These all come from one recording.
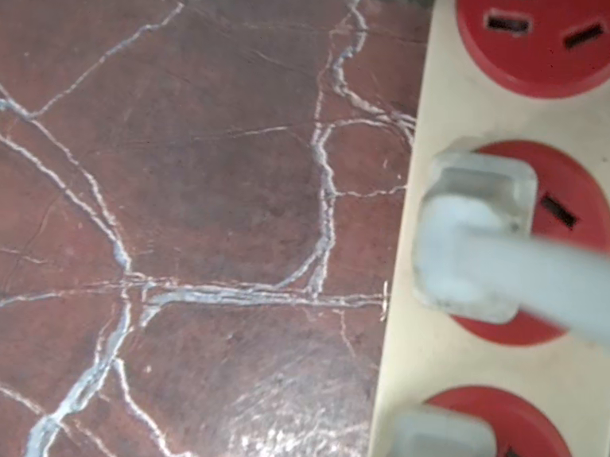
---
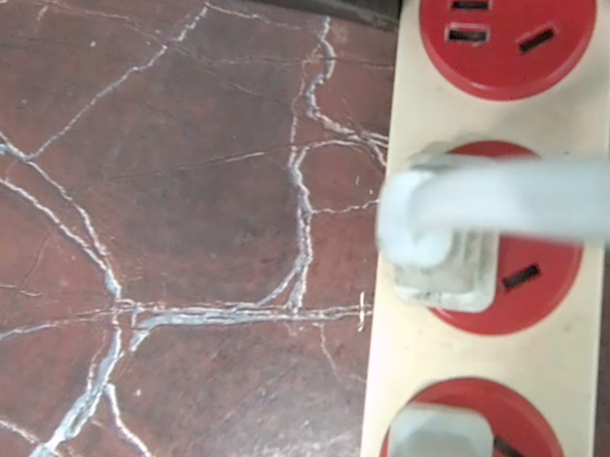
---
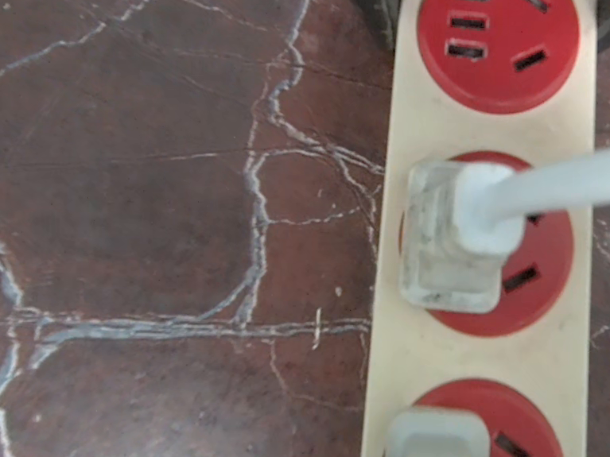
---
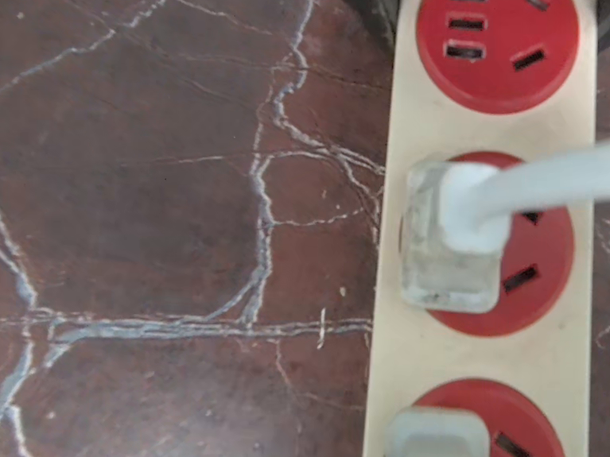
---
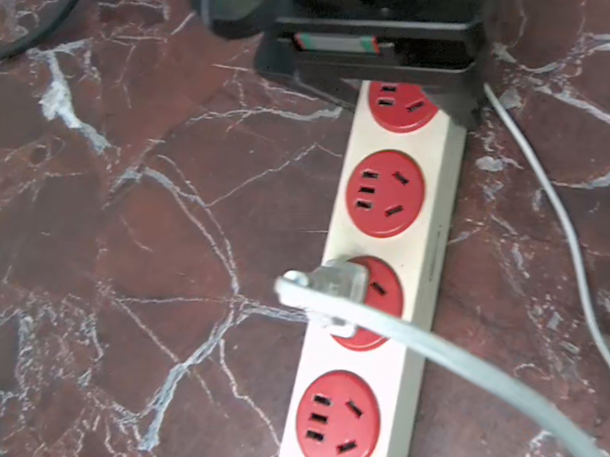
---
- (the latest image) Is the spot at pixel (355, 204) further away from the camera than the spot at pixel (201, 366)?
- No.
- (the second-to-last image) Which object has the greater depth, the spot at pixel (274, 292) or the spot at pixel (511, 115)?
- The spot at pixel (274, 292) is the farther one.
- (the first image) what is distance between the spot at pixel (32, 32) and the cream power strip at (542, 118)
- Approximately 14.7 centimetres.
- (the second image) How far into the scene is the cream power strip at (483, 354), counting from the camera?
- Depth: 10.3 centimetres.
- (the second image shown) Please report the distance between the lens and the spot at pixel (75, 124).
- Depth: 18.0 centimetres.
